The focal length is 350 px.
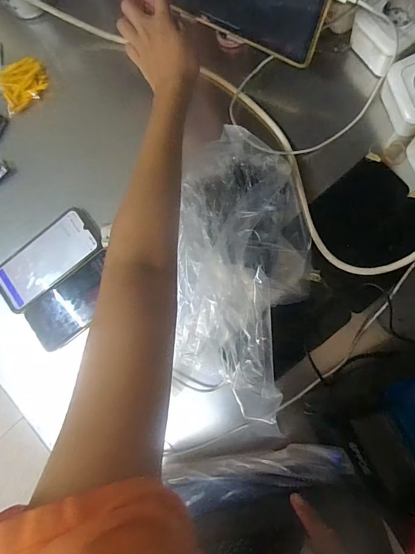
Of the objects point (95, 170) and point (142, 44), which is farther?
point (95, 170)

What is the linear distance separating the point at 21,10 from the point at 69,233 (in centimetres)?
37.4

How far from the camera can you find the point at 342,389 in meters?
0.431

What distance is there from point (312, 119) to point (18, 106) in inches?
18.22

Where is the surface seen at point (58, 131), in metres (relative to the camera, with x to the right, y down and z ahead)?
(-0.241, -0.241, 0.580)

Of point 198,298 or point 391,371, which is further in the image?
point 198,298

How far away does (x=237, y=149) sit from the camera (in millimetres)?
457

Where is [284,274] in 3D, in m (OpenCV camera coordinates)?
(0.103, -0.005, 0.443)

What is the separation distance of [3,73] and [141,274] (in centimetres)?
49.5

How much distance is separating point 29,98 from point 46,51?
8.3 cm

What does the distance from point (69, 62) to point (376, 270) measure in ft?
1.892

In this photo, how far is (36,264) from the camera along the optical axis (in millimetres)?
538

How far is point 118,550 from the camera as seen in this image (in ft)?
0.549

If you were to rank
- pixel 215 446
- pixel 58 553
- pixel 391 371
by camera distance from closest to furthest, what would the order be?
1. pixel 58 553
2. pixel 391 371
3. pixel 215 446

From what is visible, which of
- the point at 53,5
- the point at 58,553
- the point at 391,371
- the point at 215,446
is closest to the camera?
the point at 58,553

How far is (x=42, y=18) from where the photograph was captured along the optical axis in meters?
0.554

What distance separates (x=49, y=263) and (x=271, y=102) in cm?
42.1

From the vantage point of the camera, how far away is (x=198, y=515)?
40.3cm

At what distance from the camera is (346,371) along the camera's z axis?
0.437 m

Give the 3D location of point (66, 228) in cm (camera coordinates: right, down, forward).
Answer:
(-20.5, -7.4, 52.5)

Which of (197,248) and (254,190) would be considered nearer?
(254,190)

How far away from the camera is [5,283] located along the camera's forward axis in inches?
21.49

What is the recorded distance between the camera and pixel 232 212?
430 mm
